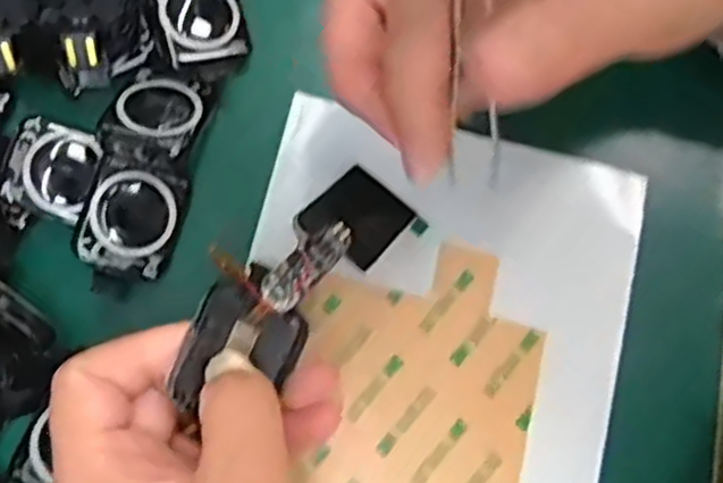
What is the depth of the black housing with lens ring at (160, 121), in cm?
27.5
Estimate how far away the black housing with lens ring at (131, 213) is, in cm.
27.2
